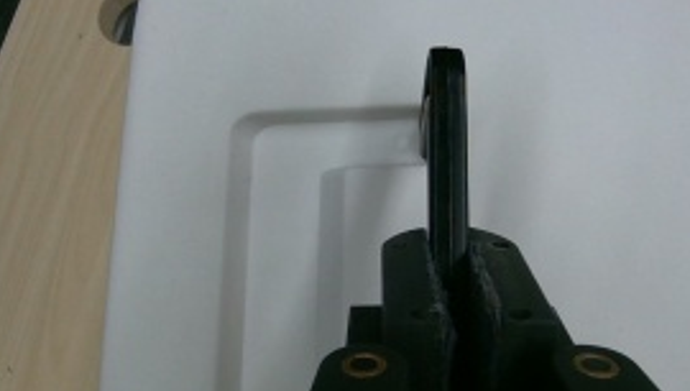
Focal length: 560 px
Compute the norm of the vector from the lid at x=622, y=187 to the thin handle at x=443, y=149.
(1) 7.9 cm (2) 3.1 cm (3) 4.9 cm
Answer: 3
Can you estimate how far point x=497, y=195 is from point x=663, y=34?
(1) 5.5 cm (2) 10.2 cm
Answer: 1
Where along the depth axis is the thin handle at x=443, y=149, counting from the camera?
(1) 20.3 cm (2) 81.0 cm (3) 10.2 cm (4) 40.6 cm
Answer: 3
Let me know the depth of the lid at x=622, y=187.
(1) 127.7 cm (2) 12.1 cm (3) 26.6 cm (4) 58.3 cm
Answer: 2
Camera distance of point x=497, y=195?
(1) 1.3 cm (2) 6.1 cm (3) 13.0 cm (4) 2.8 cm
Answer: 3
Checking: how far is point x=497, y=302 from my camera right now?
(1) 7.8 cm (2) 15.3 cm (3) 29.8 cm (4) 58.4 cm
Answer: 1
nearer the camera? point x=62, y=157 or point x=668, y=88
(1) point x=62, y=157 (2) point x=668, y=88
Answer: 2
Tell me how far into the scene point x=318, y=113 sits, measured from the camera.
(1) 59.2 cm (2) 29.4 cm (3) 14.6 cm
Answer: 3
